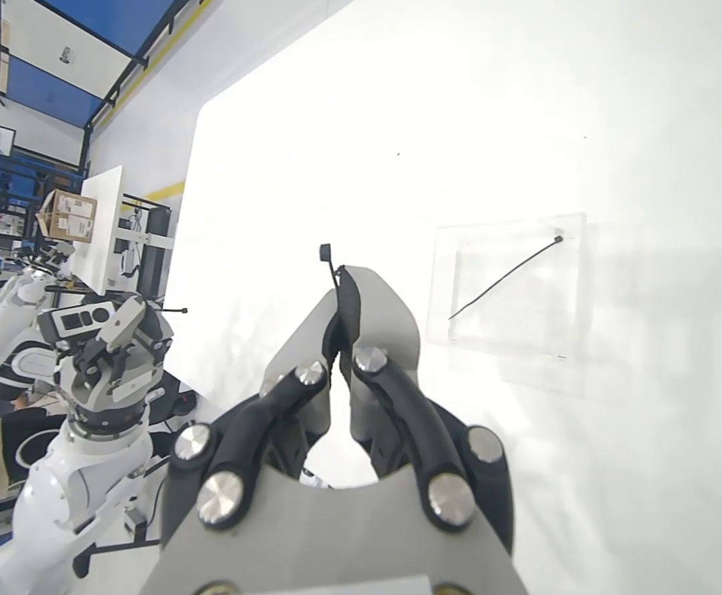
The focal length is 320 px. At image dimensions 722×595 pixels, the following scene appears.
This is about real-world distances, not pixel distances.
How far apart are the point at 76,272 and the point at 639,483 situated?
7.381 ft

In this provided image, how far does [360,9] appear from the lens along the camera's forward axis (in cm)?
36.6

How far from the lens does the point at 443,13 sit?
0.294 meters

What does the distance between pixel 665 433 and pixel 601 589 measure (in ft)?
0.339

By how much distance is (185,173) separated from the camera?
220.0 cm

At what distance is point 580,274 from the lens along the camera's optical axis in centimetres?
21.8

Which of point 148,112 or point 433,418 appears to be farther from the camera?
point 148,112

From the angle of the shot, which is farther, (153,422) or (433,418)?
(153,422)

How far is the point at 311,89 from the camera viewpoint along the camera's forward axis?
408 mm

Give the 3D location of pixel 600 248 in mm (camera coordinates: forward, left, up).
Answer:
(212, -164, 35)

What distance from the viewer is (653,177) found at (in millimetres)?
199

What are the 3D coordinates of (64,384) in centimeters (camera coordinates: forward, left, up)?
(27.8, 29.0, -8.5)

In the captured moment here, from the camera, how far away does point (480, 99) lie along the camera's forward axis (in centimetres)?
26.8

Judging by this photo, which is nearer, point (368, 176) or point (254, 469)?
point (254, 469)

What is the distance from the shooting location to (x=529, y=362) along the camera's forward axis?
0.230m

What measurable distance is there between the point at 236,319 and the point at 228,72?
2202 millimetres

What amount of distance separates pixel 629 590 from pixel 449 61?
1.378ft

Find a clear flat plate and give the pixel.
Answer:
[514,348]
